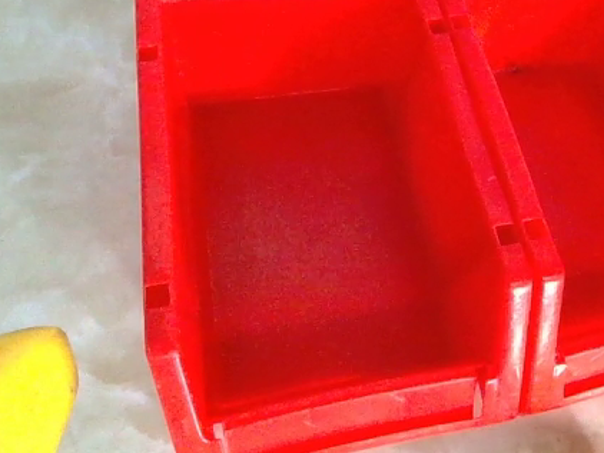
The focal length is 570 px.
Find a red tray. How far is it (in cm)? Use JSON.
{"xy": [338, 277], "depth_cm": 25.2}
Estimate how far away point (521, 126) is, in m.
0.30
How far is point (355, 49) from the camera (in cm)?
26.8
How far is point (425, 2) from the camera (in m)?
0.23
